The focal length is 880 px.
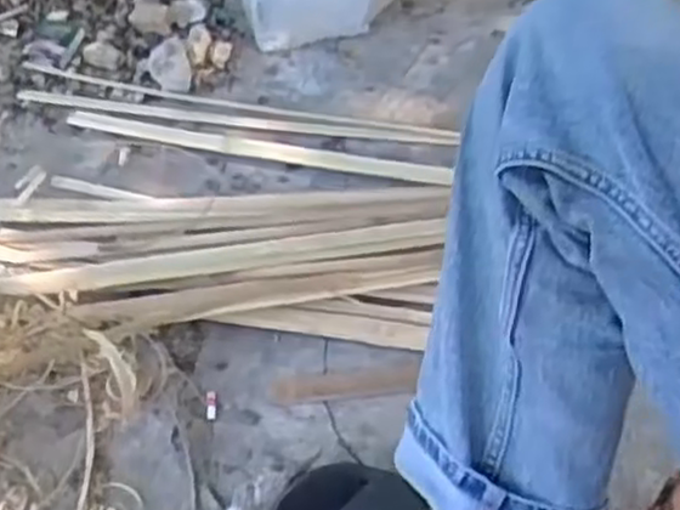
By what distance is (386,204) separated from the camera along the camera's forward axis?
1024mm

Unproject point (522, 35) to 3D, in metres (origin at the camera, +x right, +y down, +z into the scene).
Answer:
(0.103, -0.125, 0.518)

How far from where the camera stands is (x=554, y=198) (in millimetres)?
506

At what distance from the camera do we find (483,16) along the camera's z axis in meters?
1.310

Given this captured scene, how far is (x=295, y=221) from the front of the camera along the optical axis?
101.8cm

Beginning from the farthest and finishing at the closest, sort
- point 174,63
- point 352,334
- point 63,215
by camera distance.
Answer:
point 174,63 → point 63,215 → point 352,334

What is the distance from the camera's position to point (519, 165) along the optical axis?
0.497 metres

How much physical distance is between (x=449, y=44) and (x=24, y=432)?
2.611ft

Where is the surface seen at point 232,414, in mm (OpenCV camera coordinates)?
(-107, 159, 873)

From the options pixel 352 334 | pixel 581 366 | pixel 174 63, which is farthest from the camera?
pixel 174 63

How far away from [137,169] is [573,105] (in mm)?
745

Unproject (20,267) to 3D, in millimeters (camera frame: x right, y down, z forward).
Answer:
(-366, 15, 982)

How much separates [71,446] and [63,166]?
1.438 feet

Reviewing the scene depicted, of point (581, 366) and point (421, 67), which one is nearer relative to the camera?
point (581, 366)

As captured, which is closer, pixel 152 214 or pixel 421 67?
pixel 152 214

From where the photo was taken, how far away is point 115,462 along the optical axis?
0.830 metres

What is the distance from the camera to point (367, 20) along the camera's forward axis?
1300 mm

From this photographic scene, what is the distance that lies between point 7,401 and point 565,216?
0.598 meters

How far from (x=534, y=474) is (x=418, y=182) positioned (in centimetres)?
51.1

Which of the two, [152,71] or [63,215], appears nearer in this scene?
[63,215]

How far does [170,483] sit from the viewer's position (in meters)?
0.819

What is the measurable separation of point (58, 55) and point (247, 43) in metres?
0.277

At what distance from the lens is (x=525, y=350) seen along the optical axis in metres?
0.571
